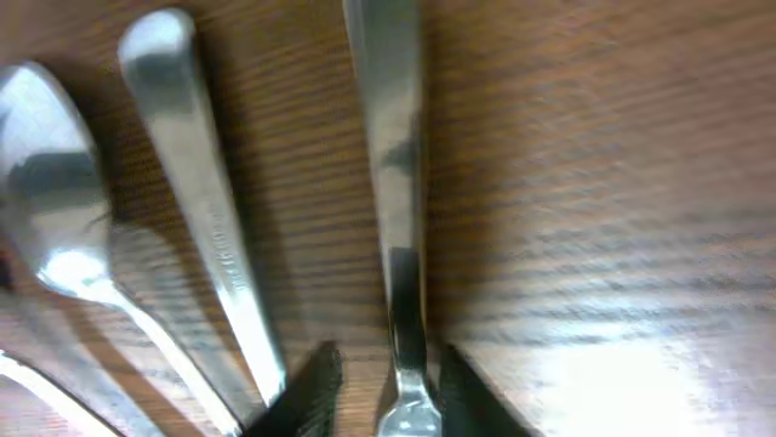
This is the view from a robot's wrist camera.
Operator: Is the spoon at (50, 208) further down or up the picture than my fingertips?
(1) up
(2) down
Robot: 1
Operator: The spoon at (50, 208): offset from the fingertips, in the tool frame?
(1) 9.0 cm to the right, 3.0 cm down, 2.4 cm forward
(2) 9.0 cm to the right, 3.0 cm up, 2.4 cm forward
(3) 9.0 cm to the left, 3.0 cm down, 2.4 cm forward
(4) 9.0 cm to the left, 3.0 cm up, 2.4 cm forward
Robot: 4
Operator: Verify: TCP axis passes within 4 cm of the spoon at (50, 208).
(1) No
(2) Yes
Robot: 1
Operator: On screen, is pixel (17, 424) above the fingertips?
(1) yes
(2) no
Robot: 2
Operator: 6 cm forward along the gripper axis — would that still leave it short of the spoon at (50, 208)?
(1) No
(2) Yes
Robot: 1
